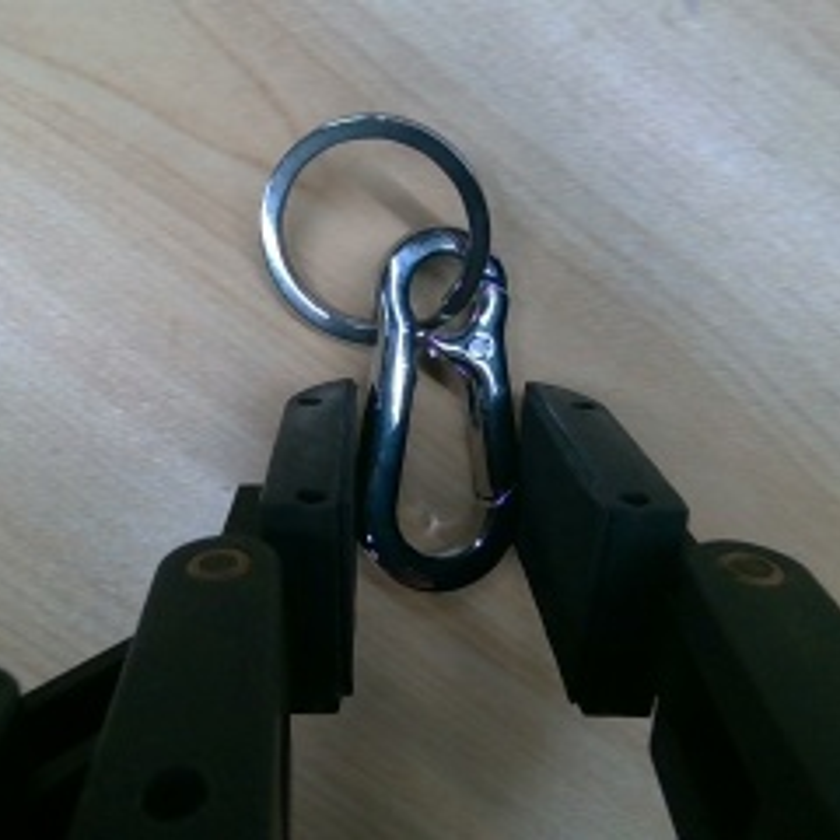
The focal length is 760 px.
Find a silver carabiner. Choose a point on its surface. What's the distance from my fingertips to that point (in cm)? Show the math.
Where the fingertips would meet: at (437, 464), depth: about 11.2 cm
Silver carabiner: at (467, 344), depth: about 8.9 cm
Forward = object depth - fingertip depth = 8.9 - 11.2 = -2.3 cm
Right of the fingertips: about 0.2 cm
Down from the fingertips: about -1.5 cm
Total distance = sqrt(forward^2 + right^2 + down^2) = sqrt((-2.3)^2 + 0.2^2 + (-1.5)^2) = 2.8 cm
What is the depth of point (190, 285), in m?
0.11
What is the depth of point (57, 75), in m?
0.10
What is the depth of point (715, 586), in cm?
6.7
